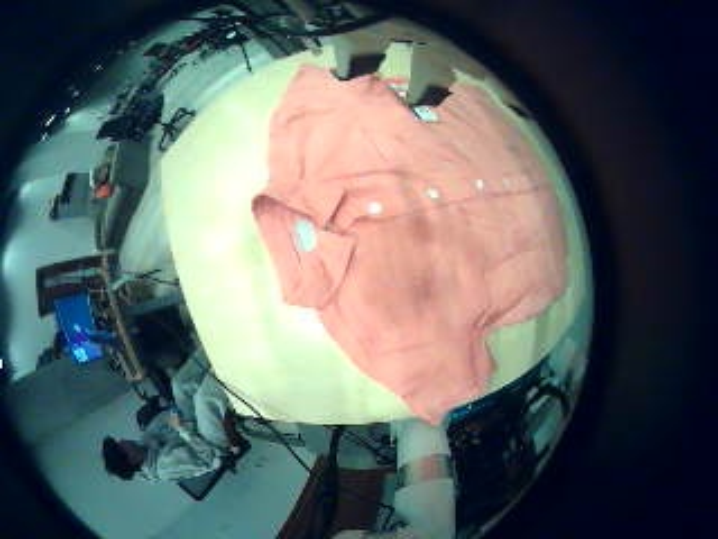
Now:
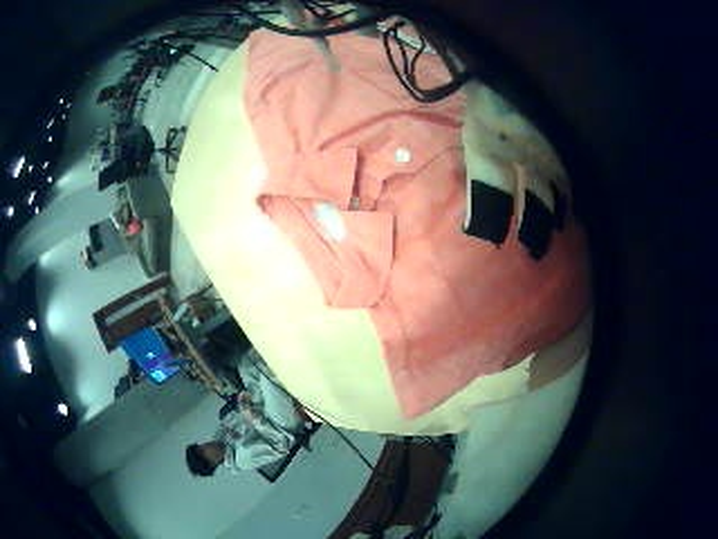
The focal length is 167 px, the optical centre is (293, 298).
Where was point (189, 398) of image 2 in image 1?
[108, 391]
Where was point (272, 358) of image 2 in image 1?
[207, 328]
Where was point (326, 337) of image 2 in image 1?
[269, 295]
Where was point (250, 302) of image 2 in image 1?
[202, 259]
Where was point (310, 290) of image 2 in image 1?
[265, 245]
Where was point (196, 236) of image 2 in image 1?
[173, 194]
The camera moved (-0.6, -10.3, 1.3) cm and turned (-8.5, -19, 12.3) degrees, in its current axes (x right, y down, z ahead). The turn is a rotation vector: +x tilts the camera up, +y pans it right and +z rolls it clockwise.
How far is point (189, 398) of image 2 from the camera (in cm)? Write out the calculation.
In image 1: (108, 391)
Lens distortion: too large to triangulate
Depth by eye ≈ 177.7 cm
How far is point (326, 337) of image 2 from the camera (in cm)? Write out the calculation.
In image 1: (269, 295)
Lens distortion: small
With the camera's turn undone = (269, 295) rotated by (8.5, 19, -12.3) degrees = (322, 269)
Shift in y = 269 - 337 = -68 px
Pixels from centre = 269 - 298 = -29 px
Depth = (focal length · move down - pixels from centre · move ahead) / shift = (167 · (-10.3) - (-29) · 1.3) / (-68) = (-1720.1 - (-37.7)) / (-68) = -1682.4 / (-68) = 24.7 cm
